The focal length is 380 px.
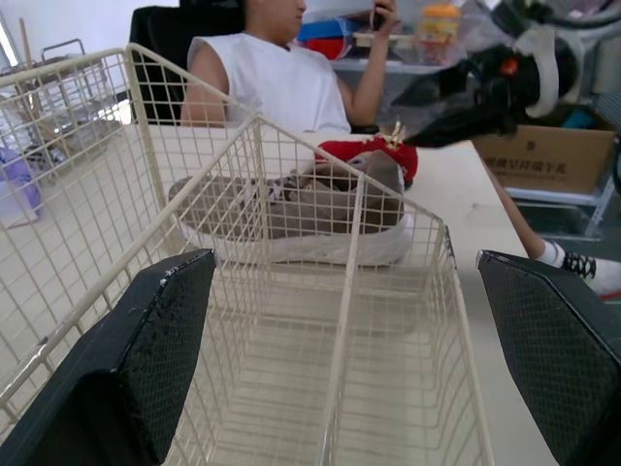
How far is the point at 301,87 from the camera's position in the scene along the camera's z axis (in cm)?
113.8

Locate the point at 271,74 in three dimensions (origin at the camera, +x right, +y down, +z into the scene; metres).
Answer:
(-0.113, -0.449, 1.077)

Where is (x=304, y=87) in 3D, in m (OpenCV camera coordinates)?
(-0.021, -0.436, 1.143)

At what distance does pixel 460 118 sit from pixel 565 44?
8.0cm

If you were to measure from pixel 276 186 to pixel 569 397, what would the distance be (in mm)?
376

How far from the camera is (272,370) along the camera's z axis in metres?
0.309

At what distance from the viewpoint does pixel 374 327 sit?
0.345 m

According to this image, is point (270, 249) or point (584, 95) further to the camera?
point (270, 249)

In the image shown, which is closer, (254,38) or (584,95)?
(584,95)

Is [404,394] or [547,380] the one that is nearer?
[547,380]

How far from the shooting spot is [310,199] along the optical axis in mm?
392

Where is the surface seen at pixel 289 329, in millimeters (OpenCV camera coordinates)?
(-19, 86, 343)

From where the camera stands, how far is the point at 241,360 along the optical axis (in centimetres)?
31.6

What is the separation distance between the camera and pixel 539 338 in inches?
2.86

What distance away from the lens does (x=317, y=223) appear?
0.389 meters

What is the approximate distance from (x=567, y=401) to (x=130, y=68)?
0.953 feet

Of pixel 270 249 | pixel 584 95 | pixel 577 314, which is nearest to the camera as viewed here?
pixel 577 314

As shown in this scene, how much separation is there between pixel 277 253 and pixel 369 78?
102.2 cm

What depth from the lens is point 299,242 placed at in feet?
1.304

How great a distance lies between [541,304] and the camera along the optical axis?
0.238ft

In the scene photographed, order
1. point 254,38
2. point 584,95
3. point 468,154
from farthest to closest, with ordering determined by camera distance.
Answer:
point 254,38 → point 468,154 → point 584,95

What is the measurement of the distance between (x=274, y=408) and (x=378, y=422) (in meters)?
0.077

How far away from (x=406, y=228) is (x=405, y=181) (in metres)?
0.163
